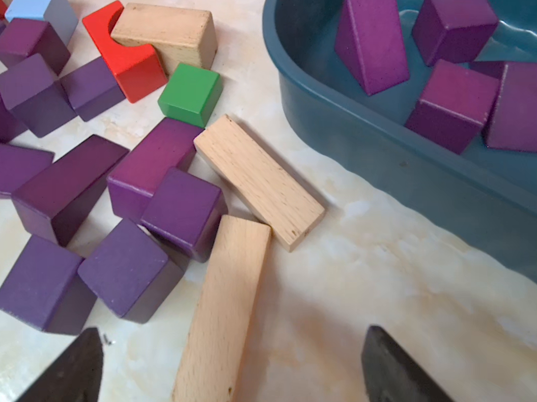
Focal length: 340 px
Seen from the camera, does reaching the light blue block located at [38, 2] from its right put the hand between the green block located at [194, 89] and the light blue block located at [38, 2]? yes
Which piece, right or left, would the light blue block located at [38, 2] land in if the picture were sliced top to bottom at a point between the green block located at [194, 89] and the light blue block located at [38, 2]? left
